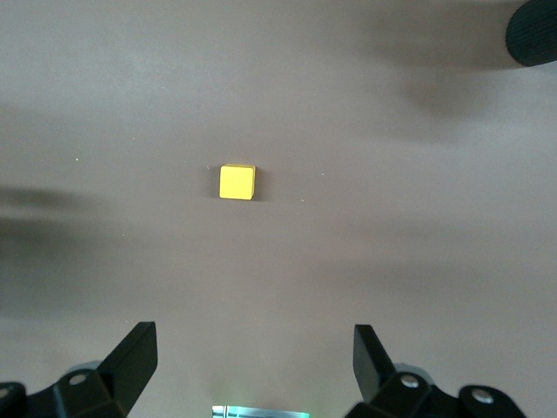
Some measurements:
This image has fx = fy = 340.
Operator: Could you tell me how far apart the spot at pixel (219, 278) and the spot at pixel (185, 87) really are? In inches, please.
Robot: Roughly 13.0 inches in a straight line.
Operator: Say the depth of the spot at pixel (219, 278). In inches, please.
Robot: That's 24.0 inches.
Operator: is the camera less than 52 inches away from the spot at pixel (263, 131)
Robot: Yes
Operator: Between the spot at pixel (218, 367) and the spot at pixel (36, 31), what's the distance? In inches, please.
Robot: I get 25.7 inches.
Operator: Depth reading at the spot at pixel (292, 186)? In inches, please.
Robot: It's roughly 22.4 inches from the lens.
Operator: How far is the spot at pixel (263, 131) located from the spot at pixel (305, 87)? In inches, please.
Robot: Approximately 3.8 inches.
Operator: Out of the spot at pixel (218, 367) and the spot at pixel (36, 31), which one is the farther away?
Robot: The more distant is the spot at pixel (218, 367).
Operator: So how far away from us is the spot at pixel (185, 87) in this picture? In inches, please.
Robot: Depth: 21.1 inches.
